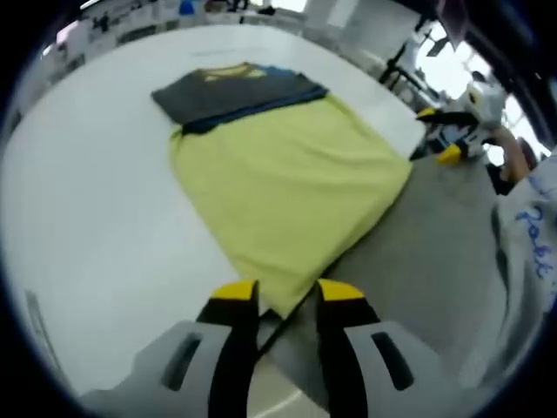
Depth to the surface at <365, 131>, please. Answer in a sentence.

It's 32.1 cm away.

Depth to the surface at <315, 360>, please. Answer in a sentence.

It's 12.5 cm away.

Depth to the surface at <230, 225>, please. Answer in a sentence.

It's 16.6 cm away.

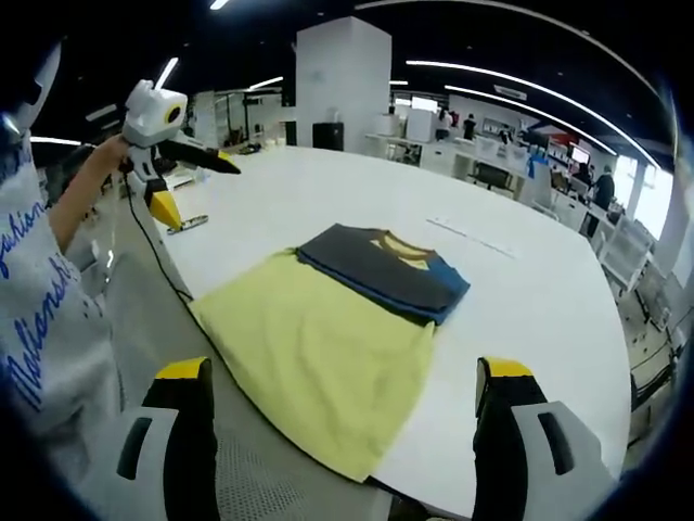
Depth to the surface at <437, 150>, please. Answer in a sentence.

It's 208.6 cm away.

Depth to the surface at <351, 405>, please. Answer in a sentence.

It's 22.6 cm away.

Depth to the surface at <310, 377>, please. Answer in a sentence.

It's 25.5 cm away.

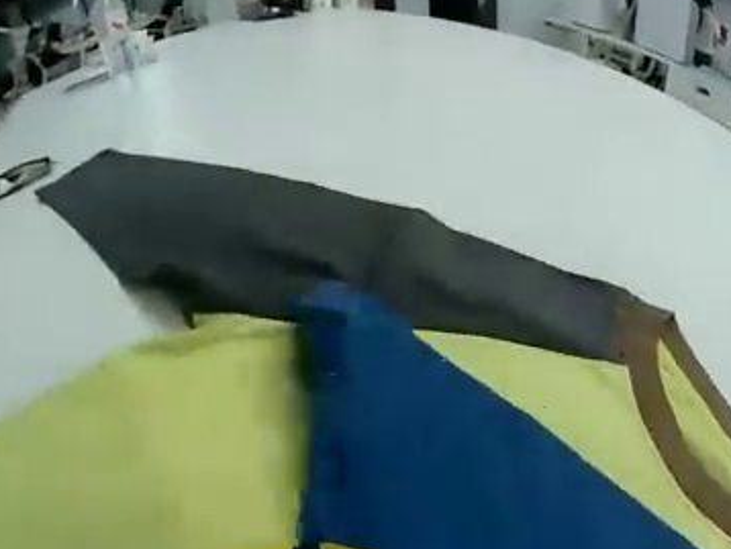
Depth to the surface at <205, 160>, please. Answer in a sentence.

It's 32.2 cm away.

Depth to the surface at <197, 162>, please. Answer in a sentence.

It's 31.7 cm away.

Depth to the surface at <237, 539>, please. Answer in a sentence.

It's 10.8 cm away.

